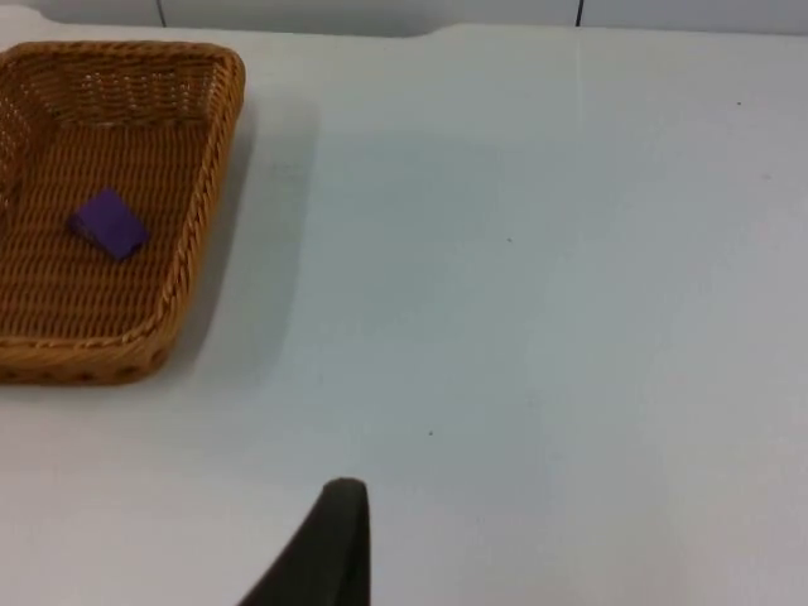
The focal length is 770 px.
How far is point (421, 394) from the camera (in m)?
0.460
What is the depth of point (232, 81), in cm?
56.6
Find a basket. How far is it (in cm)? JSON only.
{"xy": [208, 213], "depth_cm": 49.9}
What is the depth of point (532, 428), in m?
0.444
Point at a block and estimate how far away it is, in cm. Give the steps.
Pixel: (109, 225)
Edge pixels: (92, 243), (130, 210)
Size in the image = √((130 - 92)² + (243 - 210)²) = 50 px
True size ≈ 3.4 cm
Distance from the camera = focal length · true size / size in the image = 770 · 3.4 / 50 = 52.4 cm
